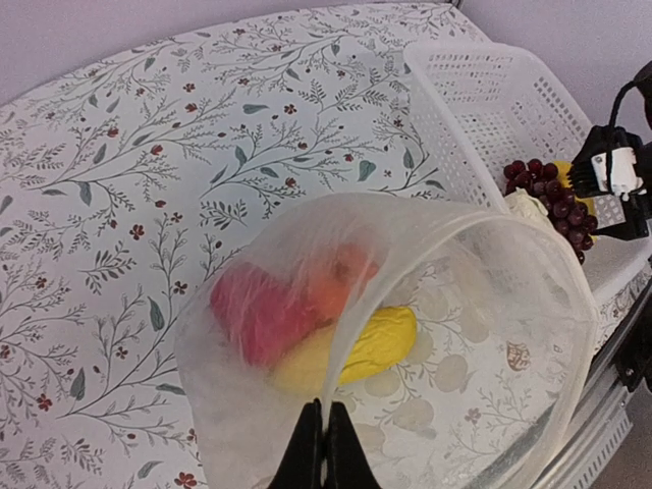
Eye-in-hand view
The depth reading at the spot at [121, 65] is 16.3 in.
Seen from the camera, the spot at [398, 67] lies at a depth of 19.1 in.
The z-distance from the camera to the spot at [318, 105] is 16.8 in.
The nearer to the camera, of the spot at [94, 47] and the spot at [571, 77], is the spot at [94, 47].
